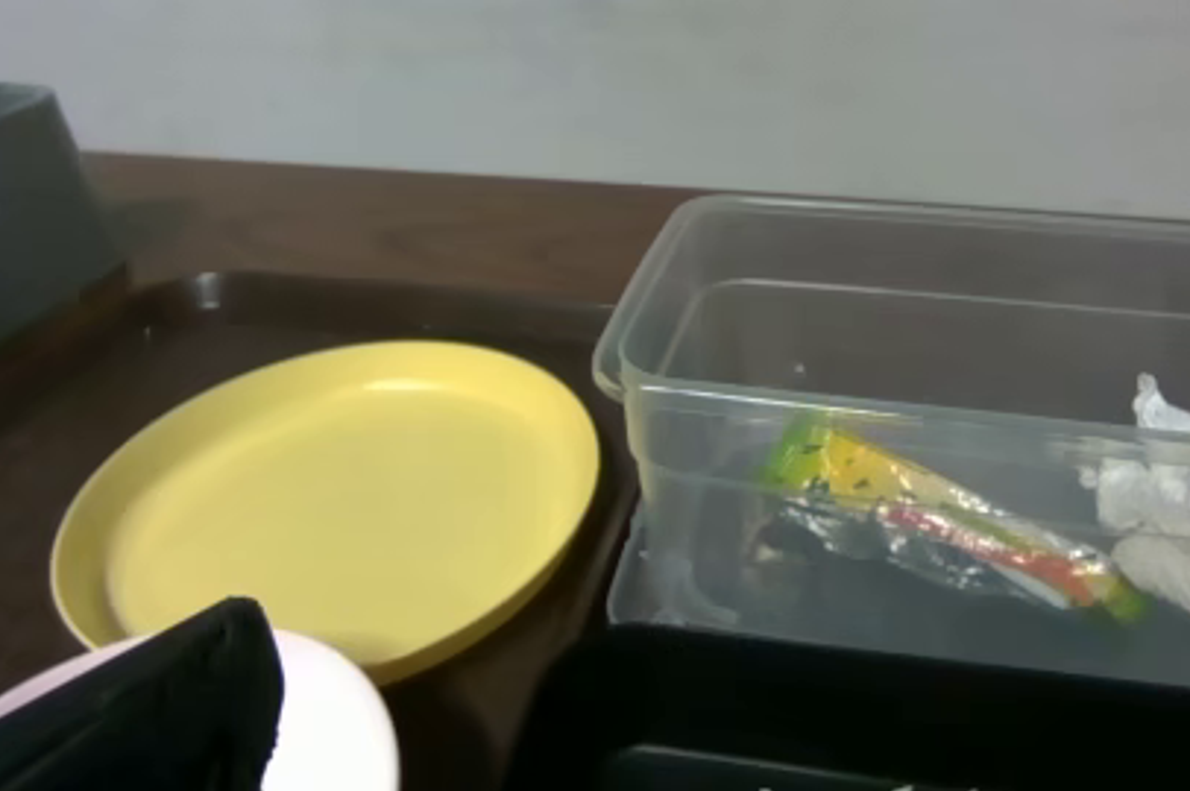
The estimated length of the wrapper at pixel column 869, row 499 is 10.3 cm.
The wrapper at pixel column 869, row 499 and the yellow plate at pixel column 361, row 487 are 20.2 cm apart.
